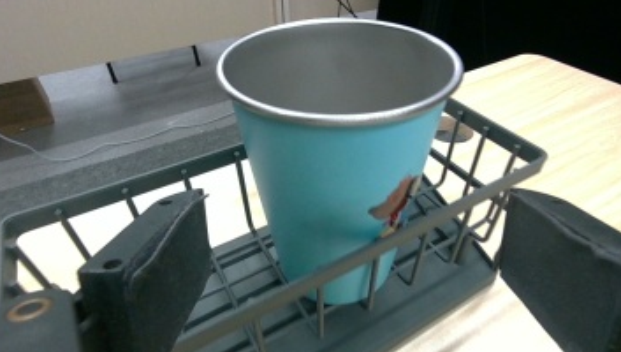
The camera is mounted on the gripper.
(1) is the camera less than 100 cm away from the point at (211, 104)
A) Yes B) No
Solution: B)
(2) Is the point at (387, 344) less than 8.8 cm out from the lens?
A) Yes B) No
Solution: B)
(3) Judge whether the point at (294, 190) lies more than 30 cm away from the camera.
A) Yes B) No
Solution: B)
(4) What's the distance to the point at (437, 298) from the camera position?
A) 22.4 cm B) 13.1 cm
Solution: A)
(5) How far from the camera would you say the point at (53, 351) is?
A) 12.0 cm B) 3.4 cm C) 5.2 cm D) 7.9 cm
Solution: C)
